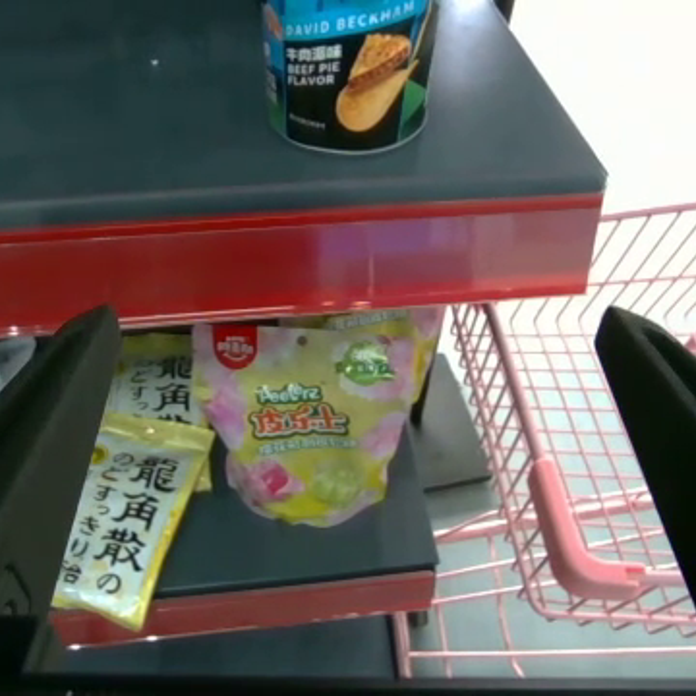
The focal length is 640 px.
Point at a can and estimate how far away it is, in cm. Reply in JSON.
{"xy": [345, 47], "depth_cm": 21.3}
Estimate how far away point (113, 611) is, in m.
0.507
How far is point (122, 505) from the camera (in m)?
0.557
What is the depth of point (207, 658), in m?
0.850
